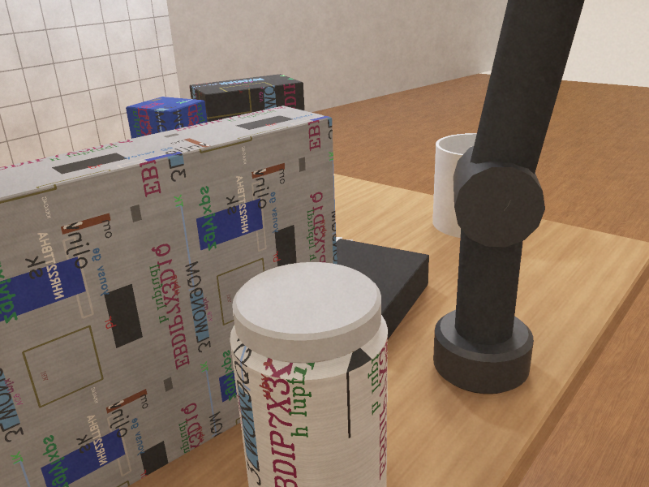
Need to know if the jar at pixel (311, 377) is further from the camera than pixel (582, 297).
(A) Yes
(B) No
B
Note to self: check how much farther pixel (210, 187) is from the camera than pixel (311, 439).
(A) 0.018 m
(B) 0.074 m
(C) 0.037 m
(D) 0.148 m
B
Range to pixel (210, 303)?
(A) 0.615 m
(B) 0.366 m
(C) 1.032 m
B
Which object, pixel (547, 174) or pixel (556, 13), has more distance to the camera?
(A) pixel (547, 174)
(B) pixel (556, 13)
A
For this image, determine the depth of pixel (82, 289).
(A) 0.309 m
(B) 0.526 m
A
